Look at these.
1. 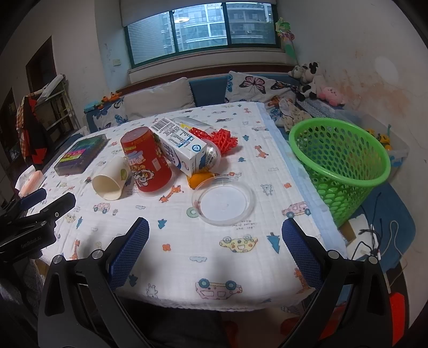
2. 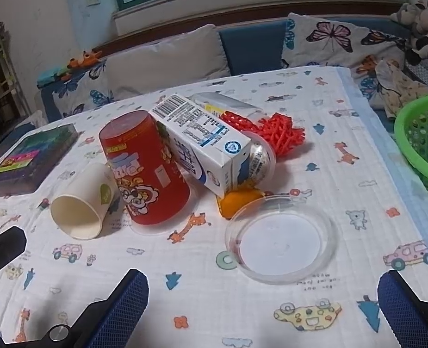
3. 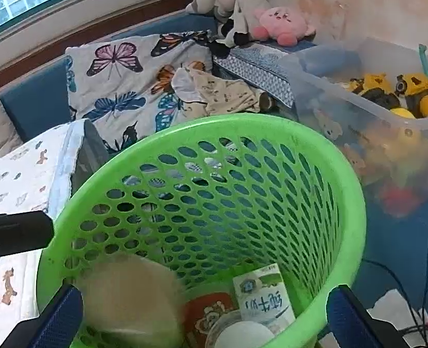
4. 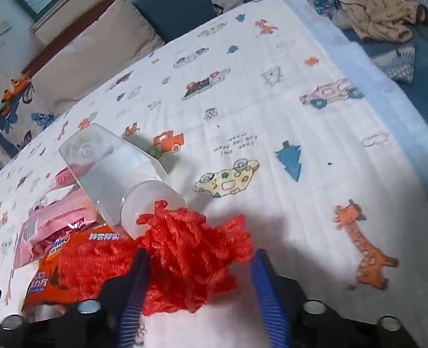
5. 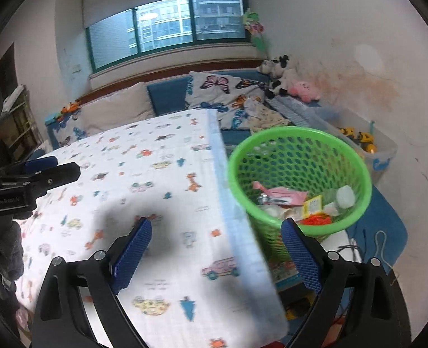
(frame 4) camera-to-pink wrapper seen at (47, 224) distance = 0.216m
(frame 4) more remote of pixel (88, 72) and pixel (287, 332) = pixel (88, 72)
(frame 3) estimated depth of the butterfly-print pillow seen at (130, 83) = 1.135m
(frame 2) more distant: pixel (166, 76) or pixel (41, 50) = pixel (41, 50)
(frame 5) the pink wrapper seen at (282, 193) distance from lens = 0.361m
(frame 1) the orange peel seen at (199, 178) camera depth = 0.281m
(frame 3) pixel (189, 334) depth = 0.343m
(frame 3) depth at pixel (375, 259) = 0.509m
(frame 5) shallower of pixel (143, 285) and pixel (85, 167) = pixel (143, 285)
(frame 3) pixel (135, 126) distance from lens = 1.094m
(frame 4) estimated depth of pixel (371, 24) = 0.632m
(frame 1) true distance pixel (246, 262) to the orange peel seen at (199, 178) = 0.156m
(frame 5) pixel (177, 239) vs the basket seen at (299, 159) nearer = pixel (177, 239)
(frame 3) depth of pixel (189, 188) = 0.368m
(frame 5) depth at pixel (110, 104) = 1.034m
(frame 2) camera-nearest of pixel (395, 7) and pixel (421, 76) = pixel (421, 76)
